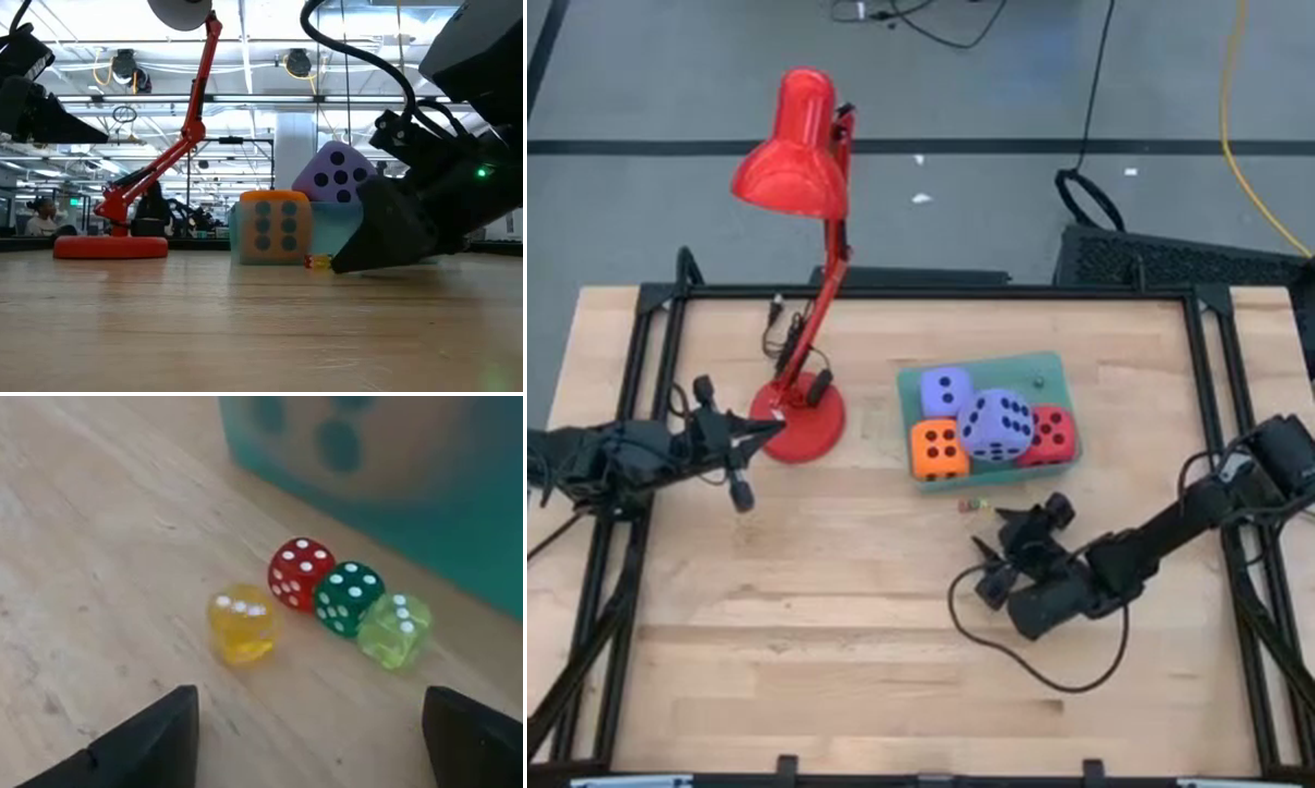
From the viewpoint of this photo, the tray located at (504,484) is 11 centimetres away.
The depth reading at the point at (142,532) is 16 centimetres.
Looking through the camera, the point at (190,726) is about 9 centimetres away.
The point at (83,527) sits 15 centimetres from the camera.
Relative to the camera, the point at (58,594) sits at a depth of 14 centimetres.
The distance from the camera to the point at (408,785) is 11 centimetres.
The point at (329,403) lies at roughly 13 centimetres from the camera.
